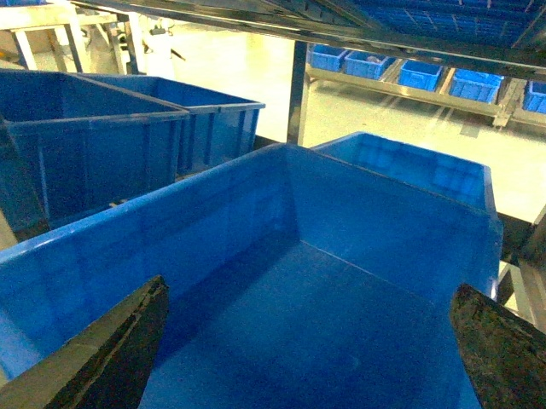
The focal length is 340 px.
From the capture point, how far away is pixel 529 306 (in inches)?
24.62

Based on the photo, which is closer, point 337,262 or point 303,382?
point 303,382

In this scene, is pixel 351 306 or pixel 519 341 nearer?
pixel 519 341

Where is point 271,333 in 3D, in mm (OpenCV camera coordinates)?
(-6, 151, 431)

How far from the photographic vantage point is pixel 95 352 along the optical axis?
69mm

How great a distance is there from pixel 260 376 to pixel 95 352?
1.138ft

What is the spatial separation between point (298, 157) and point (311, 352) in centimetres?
28.4

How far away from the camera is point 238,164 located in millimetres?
456

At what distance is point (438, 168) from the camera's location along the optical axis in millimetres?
833

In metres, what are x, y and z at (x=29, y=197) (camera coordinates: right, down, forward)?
(-0.371, -0.025, 0.515)

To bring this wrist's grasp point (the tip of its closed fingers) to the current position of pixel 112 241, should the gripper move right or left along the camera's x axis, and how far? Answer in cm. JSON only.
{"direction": "left", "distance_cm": 16.2}

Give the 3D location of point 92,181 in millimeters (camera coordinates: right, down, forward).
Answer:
(-322, -57, 600)

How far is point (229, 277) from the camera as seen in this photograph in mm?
502

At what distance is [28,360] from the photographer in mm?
190

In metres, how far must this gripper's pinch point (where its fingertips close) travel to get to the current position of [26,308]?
0.273

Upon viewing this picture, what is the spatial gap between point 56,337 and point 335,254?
0.398m

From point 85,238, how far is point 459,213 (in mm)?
425

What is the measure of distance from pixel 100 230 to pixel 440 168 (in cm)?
77.8

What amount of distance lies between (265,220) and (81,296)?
12.65 inches

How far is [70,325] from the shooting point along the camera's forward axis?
0.312 metres

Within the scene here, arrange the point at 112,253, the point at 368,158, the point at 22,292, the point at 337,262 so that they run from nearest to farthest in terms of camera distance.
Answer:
the point at 22,292, the point at 112,253, the point at 337,262, the point at 368,158

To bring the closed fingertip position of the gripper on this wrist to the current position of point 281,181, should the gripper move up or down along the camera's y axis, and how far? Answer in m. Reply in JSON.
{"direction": "up", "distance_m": 0.076}

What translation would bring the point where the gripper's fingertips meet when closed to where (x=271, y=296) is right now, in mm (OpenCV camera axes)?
(-16, 94, 382)

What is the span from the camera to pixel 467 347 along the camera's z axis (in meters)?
0.091

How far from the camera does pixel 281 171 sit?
1.814ft

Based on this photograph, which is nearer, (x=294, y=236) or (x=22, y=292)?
(x=22, y=292)

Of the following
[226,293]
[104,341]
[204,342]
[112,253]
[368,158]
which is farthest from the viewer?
[368,158]
